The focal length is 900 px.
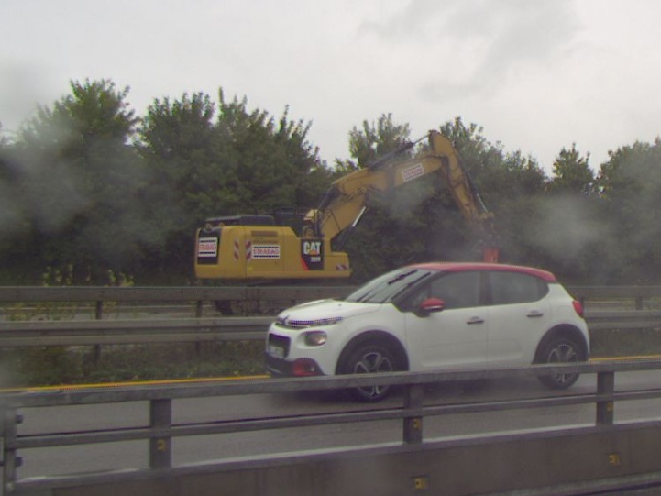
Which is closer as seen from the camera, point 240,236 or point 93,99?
point 240,236

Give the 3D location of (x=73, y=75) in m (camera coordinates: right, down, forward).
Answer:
(-10.29, -6.75, 38.75)

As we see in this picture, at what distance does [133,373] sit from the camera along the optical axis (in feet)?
39.7

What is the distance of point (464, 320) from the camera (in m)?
10.2

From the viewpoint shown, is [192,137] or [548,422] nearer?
[548,422]

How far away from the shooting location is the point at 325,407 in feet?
30.2

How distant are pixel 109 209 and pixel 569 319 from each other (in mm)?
28476

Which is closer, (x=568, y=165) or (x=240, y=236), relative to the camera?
(x=240, y=236)

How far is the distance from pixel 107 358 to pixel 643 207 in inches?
1517

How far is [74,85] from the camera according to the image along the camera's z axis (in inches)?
1513

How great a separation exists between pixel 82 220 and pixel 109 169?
216 cm

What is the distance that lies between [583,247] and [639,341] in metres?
34.7

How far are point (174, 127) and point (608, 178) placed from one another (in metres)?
23.7

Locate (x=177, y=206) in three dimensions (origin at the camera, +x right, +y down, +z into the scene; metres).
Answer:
(-5.96, -1.59, 37.25)

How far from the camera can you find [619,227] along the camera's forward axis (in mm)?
46788

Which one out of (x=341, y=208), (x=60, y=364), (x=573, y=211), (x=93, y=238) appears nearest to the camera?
(x=60, y=364)

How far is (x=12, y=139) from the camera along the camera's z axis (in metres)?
38.0

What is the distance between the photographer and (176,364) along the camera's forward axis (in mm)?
12457

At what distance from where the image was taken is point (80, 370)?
12.0 m

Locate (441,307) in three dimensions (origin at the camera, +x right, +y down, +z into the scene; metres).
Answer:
(1.28, 0.65, 10.19)

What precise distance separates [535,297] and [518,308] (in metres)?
0.40

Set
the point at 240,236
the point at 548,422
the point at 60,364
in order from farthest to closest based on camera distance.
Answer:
the point at 240,236
the point at 60,364
the point at 548,422

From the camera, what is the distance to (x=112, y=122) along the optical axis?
3764 centimetres
